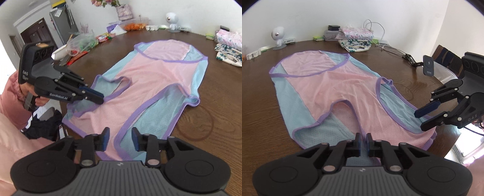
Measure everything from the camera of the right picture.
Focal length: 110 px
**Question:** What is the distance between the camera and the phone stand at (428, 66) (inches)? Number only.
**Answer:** 15.5

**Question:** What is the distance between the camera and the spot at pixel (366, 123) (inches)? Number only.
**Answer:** 8.0

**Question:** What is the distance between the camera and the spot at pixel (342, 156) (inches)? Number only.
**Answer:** 3.0

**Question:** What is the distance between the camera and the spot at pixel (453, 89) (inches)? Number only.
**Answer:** 7.2

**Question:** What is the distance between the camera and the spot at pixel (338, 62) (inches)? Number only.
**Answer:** 14.1

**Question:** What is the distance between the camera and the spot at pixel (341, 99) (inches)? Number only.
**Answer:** 9.0

